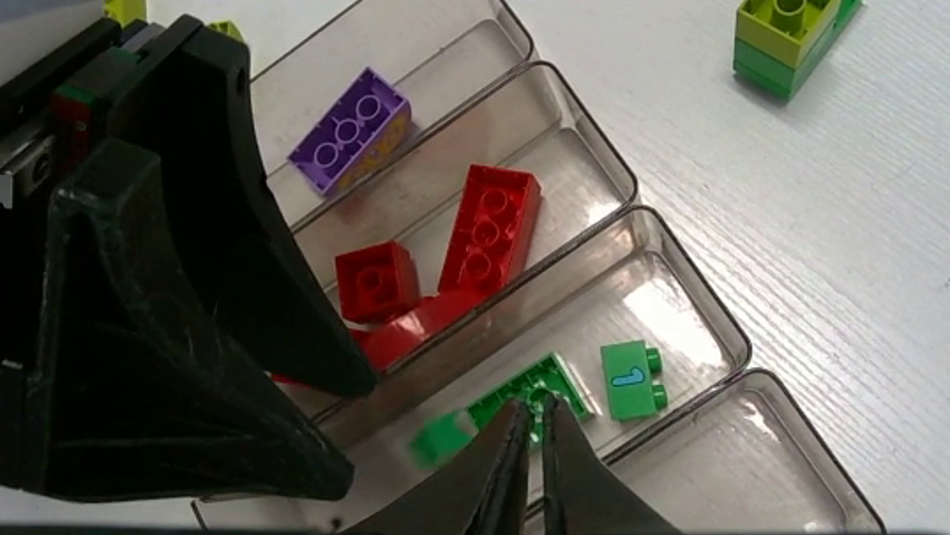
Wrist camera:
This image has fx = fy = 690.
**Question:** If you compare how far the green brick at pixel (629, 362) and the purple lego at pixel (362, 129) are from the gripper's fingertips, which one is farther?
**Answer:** the purple lego

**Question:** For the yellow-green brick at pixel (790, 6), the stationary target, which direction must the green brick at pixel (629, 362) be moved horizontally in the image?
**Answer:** right

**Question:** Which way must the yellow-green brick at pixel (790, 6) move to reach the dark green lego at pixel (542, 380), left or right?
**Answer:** left

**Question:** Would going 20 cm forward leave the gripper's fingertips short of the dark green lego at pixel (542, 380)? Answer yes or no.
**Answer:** no

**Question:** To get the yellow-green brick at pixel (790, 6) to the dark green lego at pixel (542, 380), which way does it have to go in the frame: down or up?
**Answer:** down

